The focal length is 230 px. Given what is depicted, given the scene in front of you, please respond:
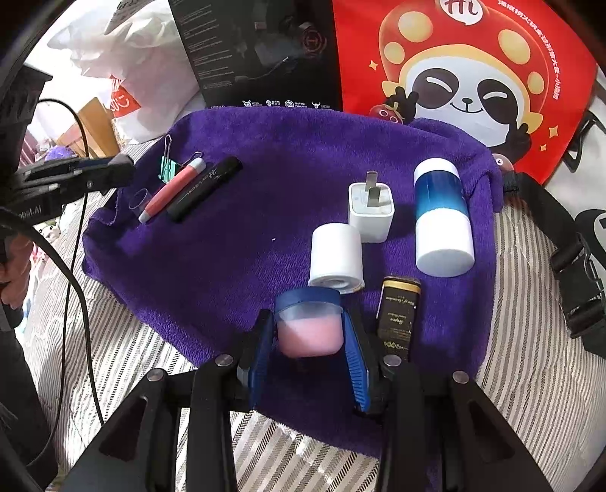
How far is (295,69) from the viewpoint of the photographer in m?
0.185

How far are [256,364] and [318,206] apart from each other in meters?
0.119

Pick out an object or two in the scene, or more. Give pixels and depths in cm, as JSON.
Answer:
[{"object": "white charger", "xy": [371, 212], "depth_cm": 12.4}, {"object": "black-gold tube", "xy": [398, 314], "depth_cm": 11.4}, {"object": "blue lid", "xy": [308, 296], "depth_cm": 11.4}, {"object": "white cylinder", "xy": [335, 254], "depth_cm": 11.5}, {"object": "blue-white bottle", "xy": [441, 220], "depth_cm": 10.9}]

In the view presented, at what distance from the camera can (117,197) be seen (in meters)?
0.180

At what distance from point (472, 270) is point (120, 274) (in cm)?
23.1

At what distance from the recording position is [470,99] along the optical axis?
118 millimetres

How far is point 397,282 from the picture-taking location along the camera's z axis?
12.3cm

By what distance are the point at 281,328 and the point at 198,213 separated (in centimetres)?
12.9

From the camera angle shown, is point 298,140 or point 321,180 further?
point 298,140

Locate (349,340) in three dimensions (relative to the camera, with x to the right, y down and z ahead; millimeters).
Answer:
(19, 37, 98)

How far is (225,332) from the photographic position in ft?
0.428

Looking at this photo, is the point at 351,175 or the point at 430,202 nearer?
the point at 430,202

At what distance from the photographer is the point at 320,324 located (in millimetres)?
109

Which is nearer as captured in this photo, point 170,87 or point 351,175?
point 351,175

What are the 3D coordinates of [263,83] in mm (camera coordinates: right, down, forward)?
(-52, -203, 213)

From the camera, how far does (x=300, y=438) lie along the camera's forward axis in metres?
0.100

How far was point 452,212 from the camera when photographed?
0.359ft

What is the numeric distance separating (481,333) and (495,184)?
0.387 feet
